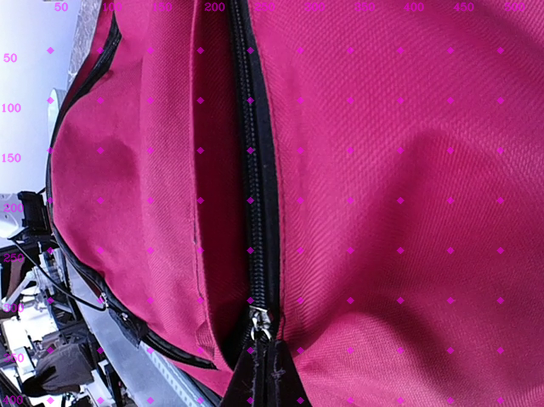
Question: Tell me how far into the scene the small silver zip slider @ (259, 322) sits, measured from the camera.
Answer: 0.112 m

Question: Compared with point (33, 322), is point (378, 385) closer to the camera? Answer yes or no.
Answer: yes

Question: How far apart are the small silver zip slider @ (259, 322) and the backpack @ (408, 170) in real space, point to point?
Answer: 0.081 m

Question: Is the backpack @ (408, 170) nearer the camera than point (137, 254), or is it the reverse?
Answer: the backpack @ (408, 170)

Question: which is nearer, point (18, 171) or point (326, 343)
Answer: point (326, 343)

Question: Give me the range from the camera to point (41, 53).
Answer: 0.415 m

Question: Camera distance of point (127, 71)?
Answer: 0.191 m

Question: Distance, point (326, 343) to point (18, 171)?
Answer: 0.749 m

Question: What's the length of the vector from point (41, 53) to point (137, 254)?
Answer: 0.544 m

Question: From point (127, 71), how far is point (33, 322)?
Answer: 3.866 m

